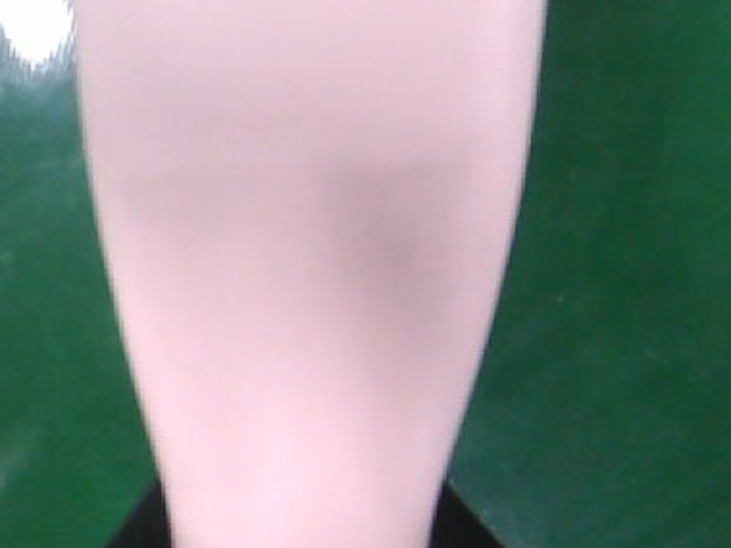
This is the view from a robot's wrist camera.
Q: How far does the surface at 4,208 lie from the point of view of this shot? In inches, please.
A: About 7.0 in.
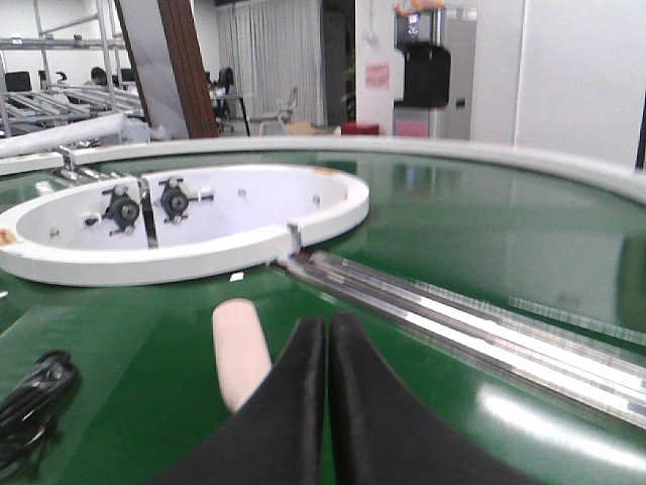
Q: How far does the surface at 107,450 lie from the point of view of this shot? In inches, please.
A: About 14.1 in.
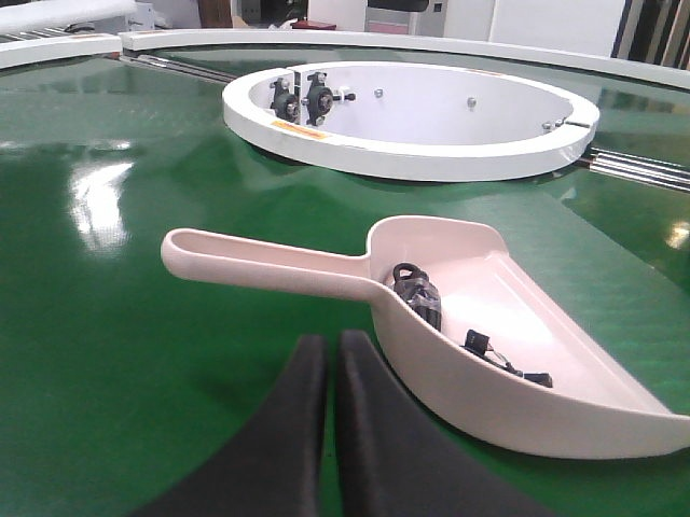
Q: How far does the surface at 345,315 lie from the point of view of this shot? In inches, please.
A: About 15.2 in.
